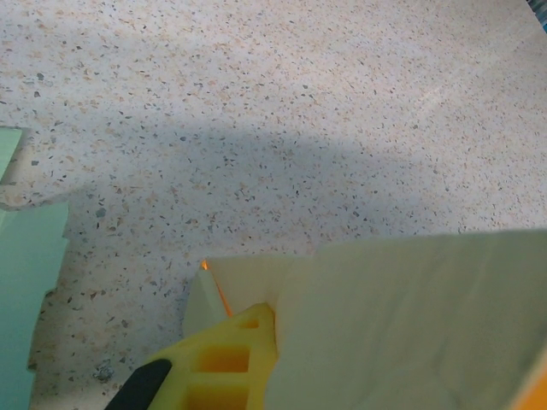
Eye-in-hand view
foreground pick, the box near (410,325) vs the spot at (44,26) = the box near (410,325)
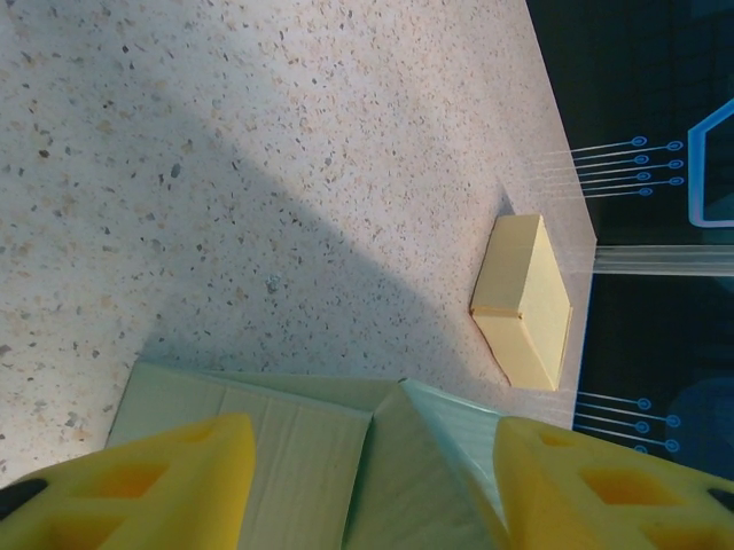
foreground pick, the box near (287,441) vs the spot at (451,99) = the box near (287,441)
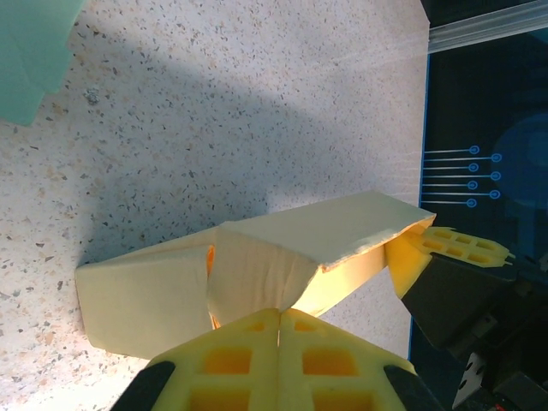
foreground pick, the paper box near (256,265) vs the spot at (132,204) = the paper box near (256,265)
